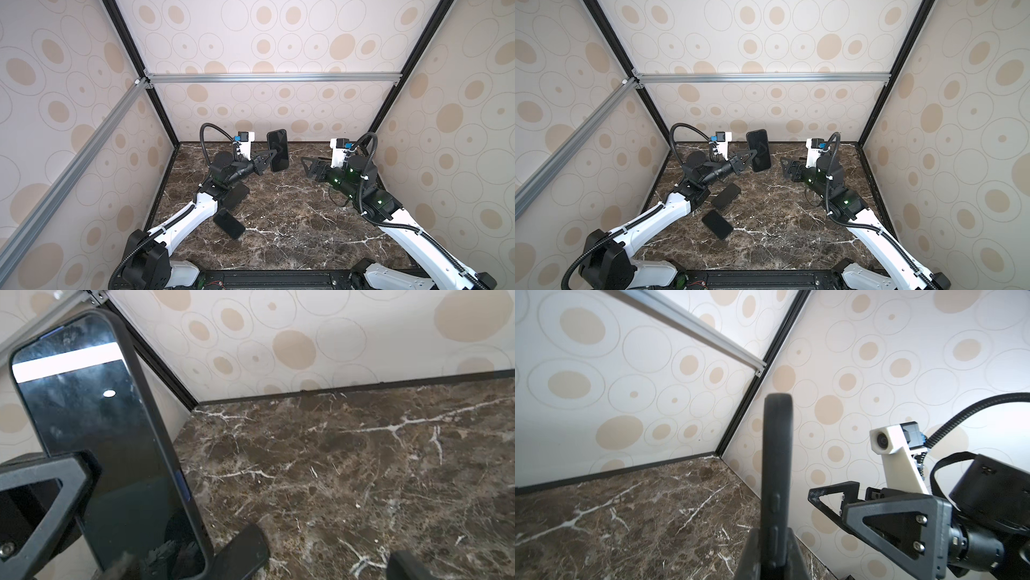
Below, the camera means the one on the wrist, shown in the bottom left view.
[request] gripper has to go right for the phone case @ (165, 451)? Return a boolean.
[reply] false
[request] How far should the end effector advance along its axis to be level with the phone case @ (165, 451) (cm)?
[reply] About 7.1 centimetres.
